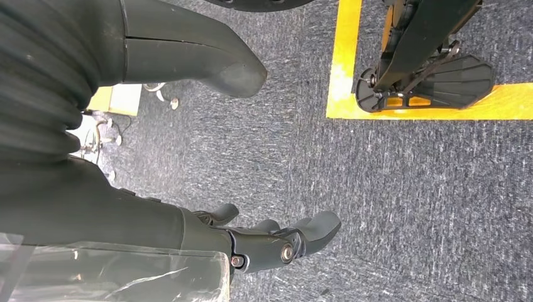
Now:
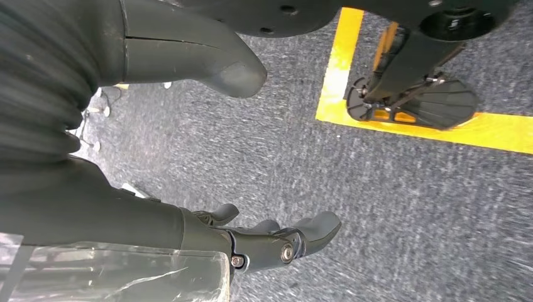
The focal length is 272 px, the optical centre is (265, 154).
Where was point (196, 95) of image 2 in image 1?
[203, 112]
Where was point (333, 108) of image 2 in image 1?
[343, 104]
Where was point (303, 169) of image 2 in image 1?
[320, 170]
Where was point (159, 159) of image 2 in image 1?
[173, 180]
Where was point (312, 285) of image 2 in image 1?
[344, 290]
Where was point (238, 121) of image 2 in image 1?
[248, 131]
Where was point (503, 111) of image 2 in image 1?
[525, 80]
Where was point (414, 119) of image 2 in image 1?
[429, 102]
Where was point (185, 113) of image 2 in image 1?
[195, 131]
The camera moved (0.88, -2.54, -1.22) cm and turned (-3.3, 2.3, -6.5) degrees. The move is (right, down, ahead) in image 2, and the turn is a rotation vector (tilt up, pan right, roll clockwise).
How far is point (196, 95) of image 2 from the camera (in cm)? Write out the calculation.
Match in image 1: (203, 112)
Lens distortion: small
Without the rotation = (203, 112) rotated by (3.3, -2.3, 6.5) degrees = (197, 88)
Disparity in y = 88 - 95 = -7 px, too small to triangulate
Depth ≈ 102.2 cm
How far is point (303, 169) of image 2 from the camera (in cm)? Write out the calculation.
Match in image 1: (320, 170)
Lens distortion: small
Without the rotation = (320, 170) rotated by (3.3, -2.3, 6.5) degrees = (307, 160)
Disparity in y = 160 - 169 = -9 px, too small to triangulate
Depth ≈ 70.7 cm
